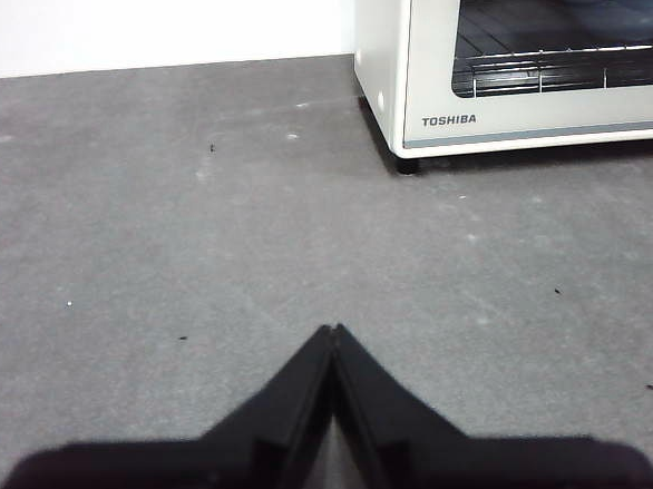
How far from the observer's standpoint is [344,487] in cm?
20.7

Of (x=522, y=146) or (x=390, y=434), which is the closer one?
(x=390, y=434)

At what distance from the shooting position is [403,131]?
380 millimetres

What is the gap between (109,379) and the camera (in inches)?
10.17

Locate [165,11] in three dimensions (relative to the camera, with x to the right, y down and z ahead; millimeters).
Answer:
(-203, -294, 640)

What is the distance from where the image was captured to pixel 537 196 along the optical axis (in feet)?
1.256

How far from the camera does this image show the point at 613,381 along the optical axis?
0.246m

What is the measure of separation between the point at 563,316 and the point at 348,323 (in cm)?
12.0

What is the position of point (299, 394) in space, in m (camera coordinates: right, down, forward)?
(-0.005, 0.027, 0.093)

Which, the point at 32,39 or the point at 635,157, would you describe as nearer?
the point at 635,157

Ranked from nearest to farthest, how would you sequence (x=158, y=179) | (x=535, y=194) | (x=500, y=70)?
(x=500, y=70)
(x=535, y=194)
(x=158, y=179)

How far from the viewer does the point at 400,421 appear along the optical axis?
0.083 metres

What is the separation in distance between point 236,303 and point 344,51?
1.648 ft

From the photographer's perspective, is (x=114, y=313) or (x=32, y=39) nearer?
(x=114, y=313)

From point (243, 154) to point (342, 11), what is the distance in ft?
1.047

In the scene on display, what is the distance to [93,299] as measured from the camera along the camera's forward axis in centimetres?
30.6

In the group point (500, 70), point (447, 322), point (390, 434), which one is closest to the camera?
point (390, 434)

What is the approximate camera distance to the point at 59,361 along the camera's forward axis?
0.882ft

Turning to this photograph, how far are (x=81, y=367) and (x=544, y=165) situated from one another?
0.369 metres

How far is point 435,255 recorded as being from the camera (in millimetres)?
331

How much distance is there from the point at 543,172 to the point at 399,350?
0.759 ft

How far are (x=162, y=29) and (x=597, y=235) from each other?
1.864 ft

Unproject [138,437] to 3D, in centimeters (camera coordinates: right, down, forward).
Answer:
(-8.5, 8.7, 23.1)
